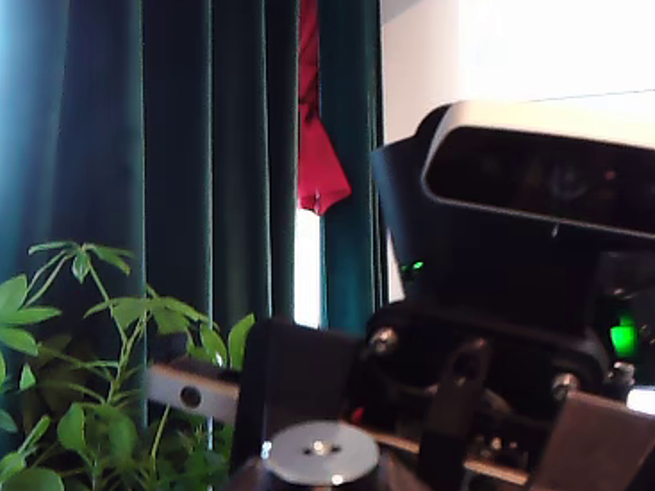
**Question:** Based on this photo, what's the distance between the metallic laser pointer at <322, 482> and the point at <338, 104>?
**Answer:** Approximately 215.1 cm.

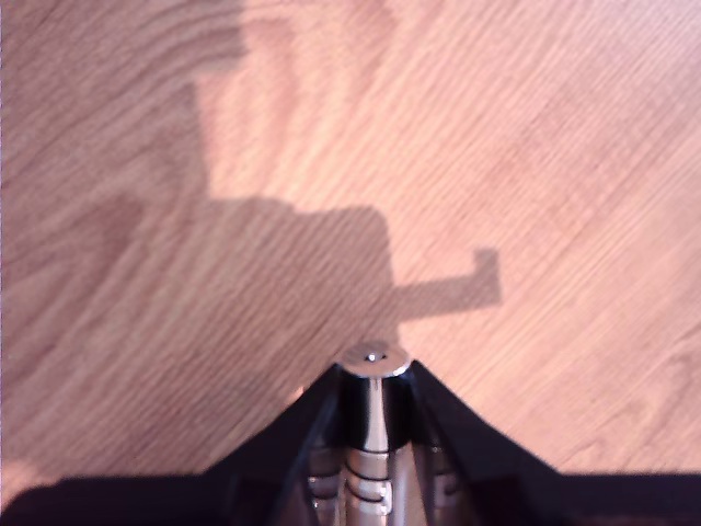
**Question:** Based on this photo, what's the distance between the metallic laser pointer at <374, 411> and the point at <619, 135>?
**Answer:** Approximately 13.0 cm.

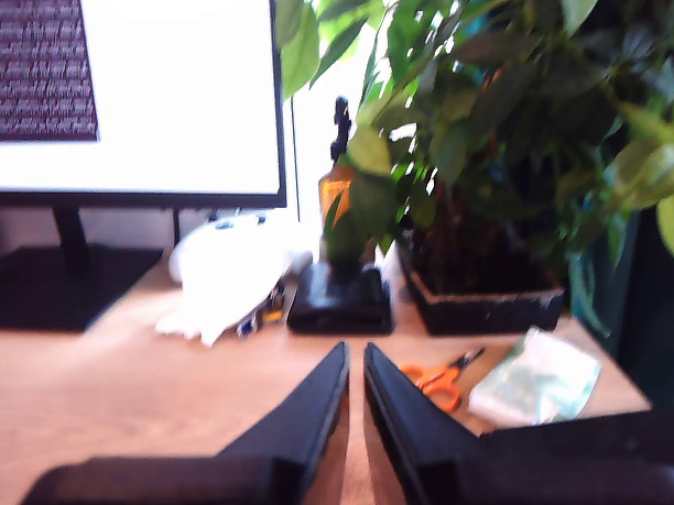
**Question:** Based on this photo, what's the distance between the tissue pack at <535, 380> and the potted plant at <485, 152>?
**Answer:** Approximately 18.0 cm.

